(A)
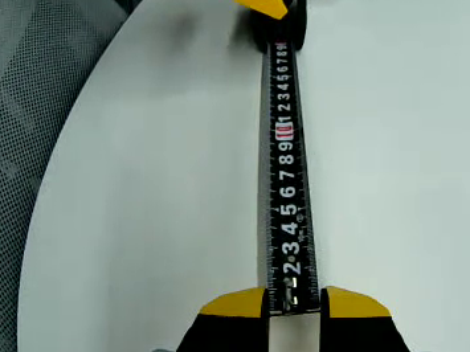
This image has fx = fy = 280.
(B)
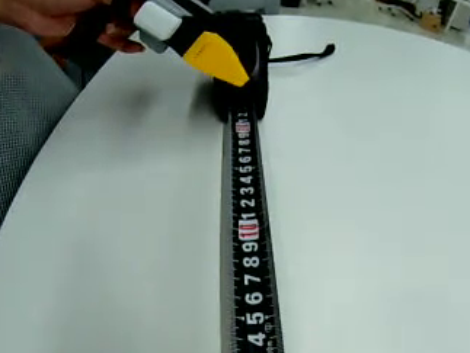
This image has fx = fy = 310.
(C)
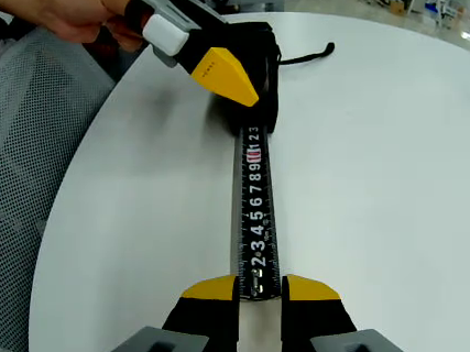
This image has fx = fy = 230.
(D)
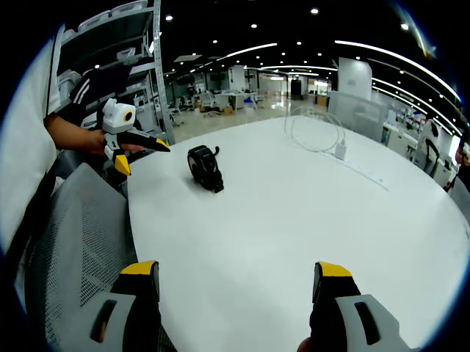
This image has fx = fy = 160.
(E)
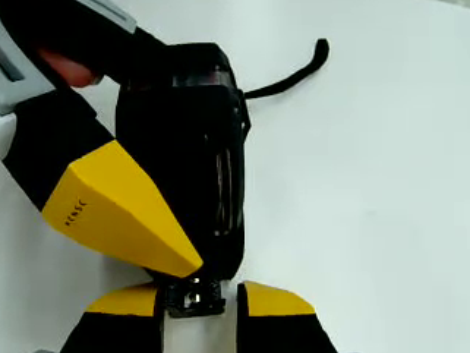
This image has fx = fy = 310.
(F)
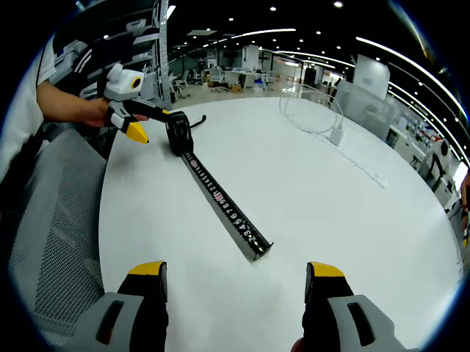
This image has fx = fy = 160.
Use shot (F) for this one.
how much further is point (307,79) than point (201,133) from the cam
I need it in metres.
3.980
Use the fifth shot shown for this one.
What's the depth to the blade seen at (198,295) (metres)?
0.129
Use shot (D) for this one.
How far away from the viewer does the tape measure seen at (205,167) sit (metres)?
0.318
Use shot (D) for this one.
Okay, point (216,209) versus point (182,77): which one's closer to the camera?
point (216,209)
